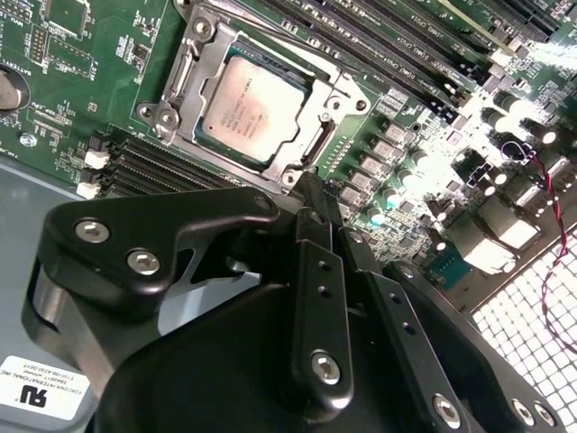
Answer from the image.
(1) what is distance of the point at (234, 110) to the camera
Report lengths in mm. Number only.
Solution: 174
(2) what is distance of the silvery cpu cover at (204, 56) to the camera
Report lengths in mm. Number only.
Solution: 162
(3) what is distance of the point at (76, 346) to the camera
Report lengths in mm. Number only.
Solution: 70
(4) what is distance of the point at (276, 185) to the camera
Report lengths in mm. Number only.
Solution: 203
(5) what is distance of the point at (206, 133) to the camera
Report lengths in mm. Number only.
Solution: 180
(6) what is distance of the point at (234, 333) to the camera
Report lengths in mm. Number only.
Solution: 71
